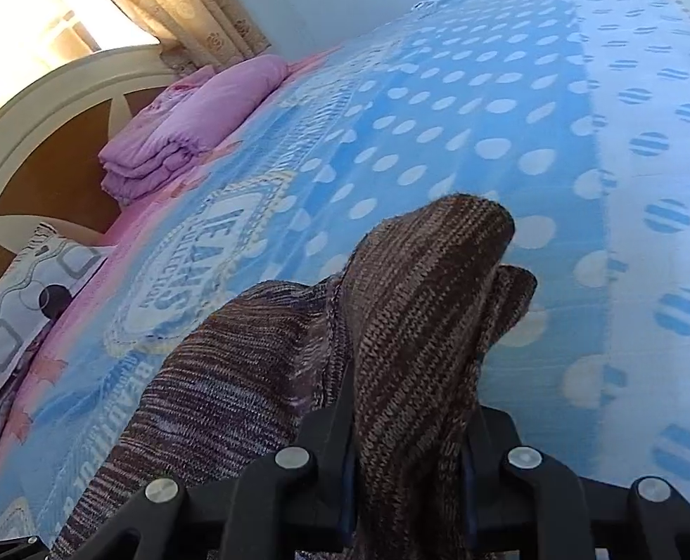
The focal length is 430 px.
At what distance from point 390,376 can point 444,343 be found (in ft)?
0.045

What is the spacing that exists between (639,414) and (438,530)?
12.3cm

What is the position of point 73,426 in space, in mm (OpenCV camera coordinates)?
(-342, 181, 436)

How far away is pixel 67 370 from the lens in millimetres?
567

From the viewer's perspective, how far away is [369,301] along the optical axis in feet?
0.343

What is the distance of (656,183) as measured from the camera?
0.703 ft

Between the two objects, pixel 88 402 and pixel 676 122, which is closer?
pixel 676 122

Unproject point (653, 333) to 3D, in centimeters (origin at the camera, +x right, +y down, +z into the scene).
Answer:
(14.3, 2.7, 16.3)

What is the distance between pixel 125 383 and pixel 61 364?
0.290 meters

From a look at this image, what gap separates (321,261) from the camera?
15.06 inches

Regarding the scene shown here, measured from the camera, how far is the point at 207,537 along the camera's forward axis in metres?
0.068

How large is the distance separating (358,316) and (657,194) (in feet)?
0.723

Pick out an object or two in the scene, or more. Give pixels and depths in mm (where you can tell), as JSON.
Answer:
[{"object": "patterned pillow", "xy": [19, 313]}, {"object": "folded pink quilt", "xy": [186, 124], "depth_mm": 1016}]

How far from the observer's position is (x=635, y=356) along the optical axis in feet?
0.534

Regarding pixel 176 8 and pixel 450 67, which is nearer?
pixel 450 67

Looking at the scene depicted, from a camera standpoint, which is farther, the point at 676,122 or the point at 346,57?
the point at 346,57

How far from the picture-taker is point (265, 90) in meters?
1.205

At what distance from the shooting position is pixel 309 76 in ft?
3.511
